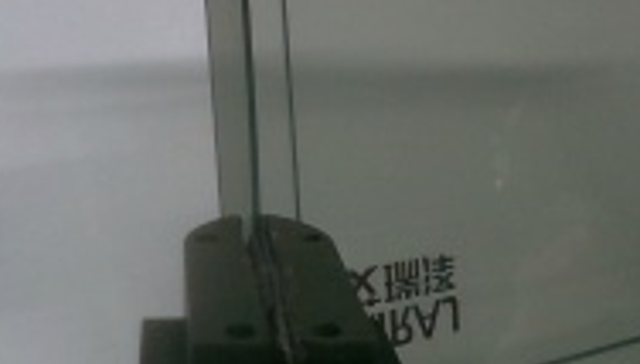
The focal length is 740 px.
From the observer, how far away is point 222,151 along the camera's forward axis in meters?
0.179

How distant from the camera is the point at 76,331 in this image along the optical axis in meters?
0.136

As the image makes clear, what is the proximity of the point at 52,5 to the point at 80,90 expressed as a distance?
2.4 centimetres

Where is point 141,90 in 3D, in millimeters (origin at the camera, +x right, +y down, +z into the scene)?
(-43, -22, 174)

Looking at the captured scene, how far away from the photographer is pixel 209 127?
179 mm

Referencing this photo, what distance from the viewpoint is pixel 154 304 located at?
148 mm

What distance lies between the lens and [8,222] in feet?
0.457

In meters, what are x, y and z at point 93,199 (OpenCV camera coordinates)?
(-0.048, 0.003, 0.152)

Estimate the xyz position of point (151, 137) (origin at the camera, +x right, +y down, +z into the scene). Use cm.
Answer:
(-3.9, -1.0, 16.9)

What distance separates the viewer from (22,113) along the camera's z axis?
0.153m

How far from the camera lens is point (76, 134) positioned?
15.8 centimetres

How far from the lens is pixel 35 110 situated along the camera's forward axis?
0.155m

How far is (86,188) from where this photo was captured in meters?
0.153
